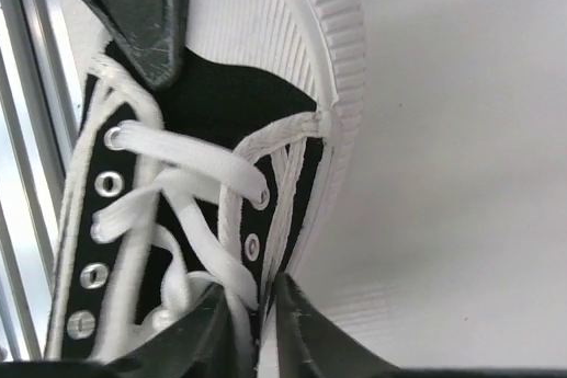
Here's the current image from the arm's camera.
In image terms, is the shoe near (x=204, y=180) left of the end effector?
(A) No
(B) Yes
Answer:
(B)
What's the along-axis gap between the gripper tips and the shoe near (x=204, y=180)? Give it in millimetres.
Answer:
14 millimetres
